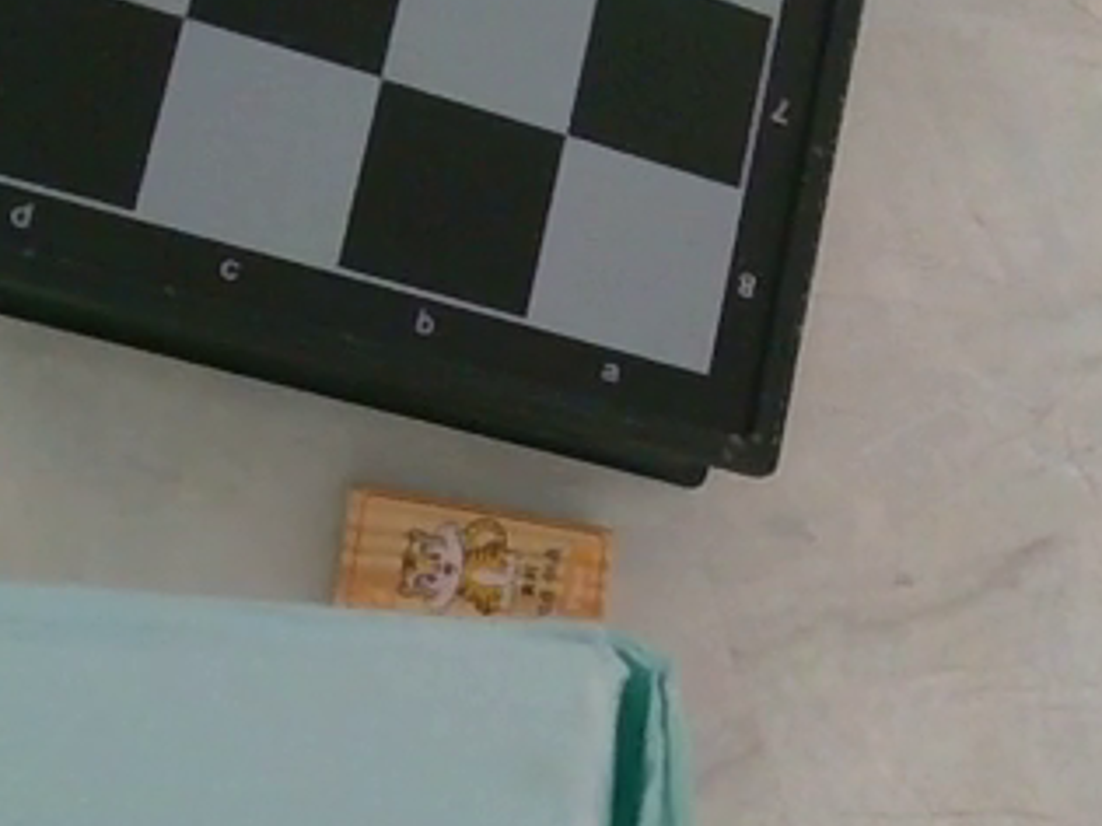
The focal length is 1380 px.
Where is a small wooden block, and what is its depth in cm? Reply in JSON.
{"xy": [418, 554], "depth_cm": 29.8}
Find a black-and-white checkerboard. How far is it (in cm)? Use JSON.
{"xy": [341, 12], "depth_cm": 27.4}
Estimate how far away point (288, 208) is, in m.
0.269
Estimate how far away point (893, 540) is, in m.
0.343
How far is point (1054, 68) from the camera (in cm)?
36.4
